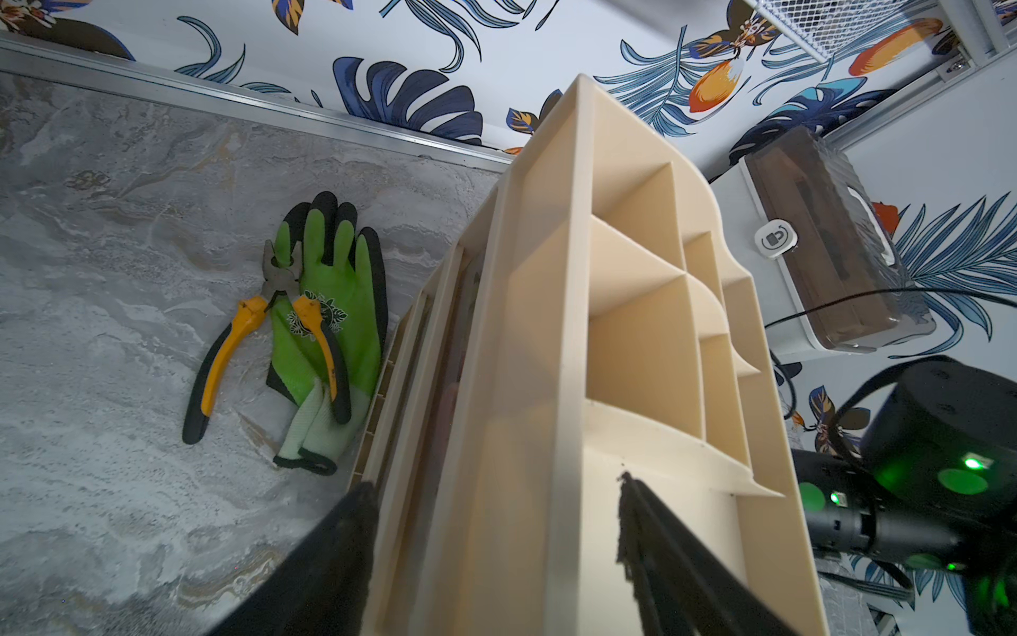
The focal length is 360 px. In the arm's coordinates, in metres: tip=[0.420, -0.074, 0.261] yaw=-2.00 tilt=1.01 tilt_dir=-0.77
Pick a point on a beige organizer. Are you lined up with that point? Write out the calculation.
Beige organizer: at (609, 255)
Going straight down, the gripper lands at: (501, 501)
Error right in the picture ≈ 0.038 m
Error up in the picture ≈ 0.077 m
Picture right, in the arm's axes = (cos(yaw), sin(yaw)) = (cos(-2.00), sin(-2.00)) = (-0.416, -0.909)
Picture up, in the arm's axes = (-sin(yaw), cos(yaw)) = (0.909, -0.416)
Move = error right × picture right + error up × picture up = 0.038 × (-0.416, -0.909) + 0.077 × (0.909, -0.416) = (0.054, -0.067) m
Goal = tip + move = (0.420, -0.074) + (0.054, -0.067) = (0.474, -0.141) m
Distance to move = √(0.054² + (-0.067)²) = 0.086 m
Lined up (within 0.02 m)? 0.086 ≥ 0.02, so no
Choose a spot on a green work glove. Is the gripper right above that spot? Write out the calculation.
Green work glove: at (344, 270)
Going straight down, the gripper lands at: (501, 501)
Error right in the picture ≈ -0.044 m
Error up in the picture ≈ 0.176 m
Picture right, in the arm's axes = (cos(yaw), sin(yaw)) = (cos(-2.00), sin(-2.00)) = (-0.416, -0.909)
Picture up, in the arm's axes = (-sin(yaw), cos(yaw)) = (0.909, -0.416)
Move = error right × picture right + error up × picture up = -0.044 × (-0.416, -0.909) + 0.176 × (0.909, -0.416) = (0.178, -0.033) m
Goal = tip + move = (0.420, -0.074) + (0.178, -0.033) = (0.598, -0.107) m
Distance to move = √(0.178² + (-0.033)²) = 0.181 m
Lined up (within 0.02 m)? 0.181 ≥ 0.02, so no
